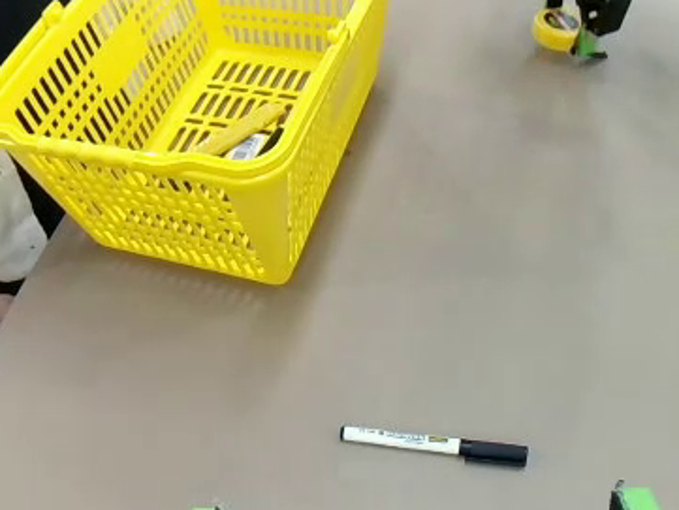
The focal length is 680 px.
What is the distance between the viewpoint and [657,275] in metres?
0.547

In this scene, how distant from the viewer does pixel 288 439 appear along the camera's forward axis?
1.617 ft

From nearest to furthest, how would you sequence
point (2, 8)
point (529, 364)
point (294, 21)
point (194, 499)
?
point (194, 499), point (529, 364), point (2, 8), point (294, 21)

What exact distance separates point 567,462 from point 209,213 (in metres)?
0.312

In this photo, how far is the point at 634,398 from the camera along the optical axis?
48.6 centimetres

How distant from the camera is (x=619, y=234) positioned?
57.3 centimetres

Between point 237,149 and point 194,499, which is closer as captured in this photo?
point 194,499

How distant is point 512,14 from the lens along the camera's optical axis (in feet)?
2.498

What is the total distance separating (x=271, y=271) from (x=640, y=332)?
303mm

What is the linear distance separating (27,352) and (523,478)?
0.425 metres

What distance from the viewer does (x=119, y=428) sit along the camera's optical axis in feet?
1.665

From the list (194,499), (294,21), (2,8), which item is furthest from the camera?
(294,21)

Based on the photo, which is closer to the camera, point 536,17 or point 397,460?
point 397,460

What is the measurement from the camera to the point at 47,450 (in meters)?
0.499

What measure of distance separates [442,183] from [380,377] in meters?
0.200

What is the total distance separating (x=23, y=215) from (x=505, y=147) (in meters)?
0.497

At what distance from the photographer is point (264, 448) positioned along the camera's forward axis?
1.607 feet

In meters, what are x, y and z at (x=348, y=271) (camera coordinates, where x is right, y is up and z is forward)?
(0.008, -0.014, 0.571)

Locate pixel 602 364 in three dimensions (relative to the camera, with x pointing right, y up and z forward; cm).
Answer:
(20.8, -8.5, 50.5)

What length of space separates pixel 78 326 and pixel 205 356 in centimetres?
12.4

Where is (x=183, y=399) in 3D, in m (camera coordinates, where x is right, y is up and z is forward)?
(-0.124, -0.112, 0.517)

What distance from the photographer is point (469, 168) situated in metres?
0.626
